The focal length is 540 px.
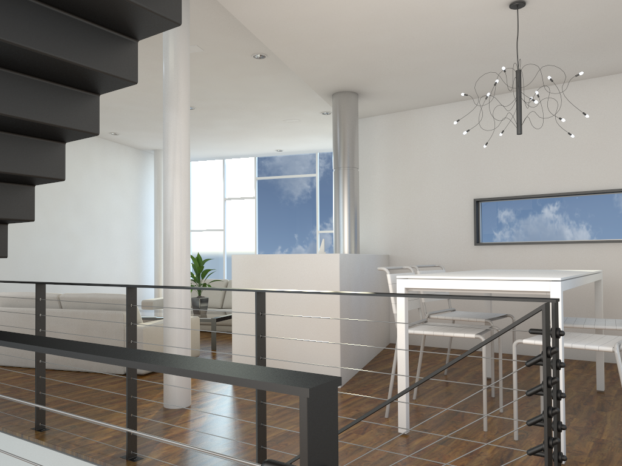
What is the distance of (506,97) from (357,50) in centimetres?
165

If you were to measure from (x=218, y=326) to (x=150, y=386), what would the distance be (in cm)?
251

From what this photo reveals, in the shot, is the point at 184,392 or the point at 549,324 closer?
the point at 549,324

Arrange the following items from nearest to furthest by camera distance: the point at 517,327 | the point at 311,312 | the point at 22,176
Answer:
the point at 22,176 → the point at 311,312 → the point at 517,327

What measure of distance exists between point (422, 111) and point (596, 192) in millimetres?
1655

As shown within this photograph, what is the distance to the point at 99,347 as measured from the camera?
632mm

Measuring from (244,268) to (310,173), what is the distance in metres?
4.75

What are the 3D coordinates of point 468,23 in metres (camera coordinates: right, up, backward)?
(0.93, 1.33, -3.19)

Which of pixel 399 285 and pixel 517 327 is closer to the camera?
pixel 399 285

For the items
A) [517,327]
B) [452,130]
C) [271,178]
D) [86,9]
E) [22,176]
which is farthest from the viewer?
[271,178]

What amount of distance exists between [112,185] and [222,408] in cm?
509

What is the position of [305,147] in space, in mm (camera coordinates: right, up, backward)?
(-83, 1424, -7713)

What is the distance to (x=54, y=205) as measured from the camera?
6230 mm

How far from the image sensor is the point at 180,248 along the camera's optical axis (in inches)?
116

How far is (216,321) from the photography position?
4888 mm

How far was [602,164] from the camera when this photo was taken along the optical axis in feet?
13.6

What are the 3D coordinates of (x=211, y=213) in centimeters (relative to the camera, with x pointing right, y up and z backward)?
(-161, 54, -866)

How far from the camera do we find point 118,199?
7.32 metres

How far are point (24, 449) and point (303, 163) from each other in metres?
6.22

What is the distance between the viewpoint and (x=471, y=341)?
470cm

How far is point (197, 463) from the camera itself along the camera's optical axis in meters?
2.14

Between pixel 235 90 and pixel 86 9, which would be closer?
pixel 86 9

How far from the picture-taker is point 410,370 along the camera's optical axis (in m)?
3.88
